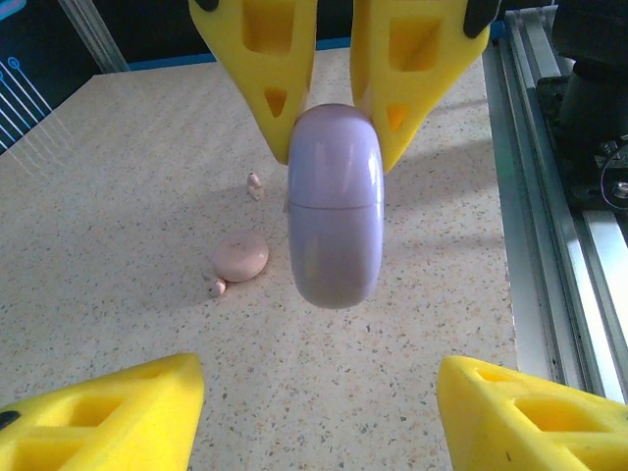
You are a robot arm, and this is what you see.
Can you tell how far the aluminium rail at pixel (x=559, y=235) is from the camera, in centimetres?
29.8

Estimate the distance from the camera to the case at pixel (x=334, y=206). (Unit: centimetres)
7.2

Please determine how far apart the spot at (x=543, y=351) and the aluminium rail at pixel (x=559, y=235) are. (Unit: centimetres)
10.0

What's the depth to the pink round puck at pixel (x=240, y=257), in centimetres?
31.9

